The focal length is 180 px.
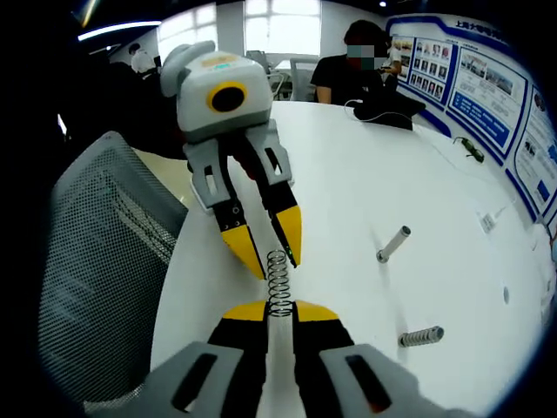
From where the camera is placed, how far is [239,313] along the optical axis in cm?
8.0

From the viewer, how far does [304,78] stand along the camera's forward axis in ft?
2.951

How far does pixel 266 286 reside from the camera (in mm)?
174

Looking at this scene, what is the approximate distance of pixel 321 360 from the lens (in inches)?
1.88

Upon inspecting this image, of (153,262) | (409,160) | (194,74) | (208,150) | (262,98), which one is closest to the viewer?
(194,74)

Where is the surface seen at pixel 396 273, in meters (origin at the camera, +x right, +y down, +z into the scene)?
(0.136, 0.070, 0.179)

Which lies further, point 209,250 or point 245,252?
point 209,250

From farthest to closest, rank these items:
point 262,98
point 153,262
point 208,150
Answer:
point 153,262
point 208,150
point 262,98

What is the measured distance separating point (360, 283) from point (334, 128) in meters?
0.374

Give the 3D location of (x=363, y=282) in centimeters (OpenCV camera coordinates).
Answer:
(8.8, 7.3, 17.6)

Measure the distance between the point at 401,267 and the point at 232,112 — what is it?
0.786 feet

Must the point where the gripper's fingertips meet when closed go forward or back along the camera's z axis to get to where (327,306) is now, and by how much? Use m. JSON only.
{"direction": "forward", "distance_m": 0.035}

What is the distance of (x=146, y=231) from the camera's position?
186mm

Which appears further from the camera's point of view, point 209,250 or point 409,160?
point 409,160

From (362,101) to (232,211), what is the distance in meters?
0.515

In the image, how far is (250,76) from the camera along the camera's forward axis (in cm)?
9.1

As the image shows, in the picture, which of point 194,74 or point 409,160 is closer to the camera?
point 194,74

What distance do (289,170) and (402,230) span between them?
0.122 metres

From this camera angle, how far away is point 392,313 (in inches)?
5.89

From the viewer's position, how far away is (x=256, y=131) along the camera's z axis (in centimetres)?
14.8

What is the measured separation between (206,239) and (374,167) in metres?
0.308

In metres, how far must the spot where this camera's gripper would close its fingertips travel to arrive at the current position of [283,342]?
0.057

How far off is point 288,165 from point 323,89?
0.841m

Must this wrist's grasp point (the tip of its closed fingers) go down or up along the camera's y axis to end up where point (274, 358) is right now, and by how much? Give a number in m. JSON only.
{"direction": "down", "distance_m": 0.068}

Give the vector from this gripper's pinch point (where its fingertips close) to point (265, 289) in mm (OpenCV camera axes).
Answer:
(-20, 13, 47)

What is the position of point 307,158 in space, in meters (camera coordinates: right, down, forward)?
(0.046, -0.102, 0.316)

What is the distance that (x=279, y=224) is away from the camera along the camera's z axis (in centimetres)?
14.2
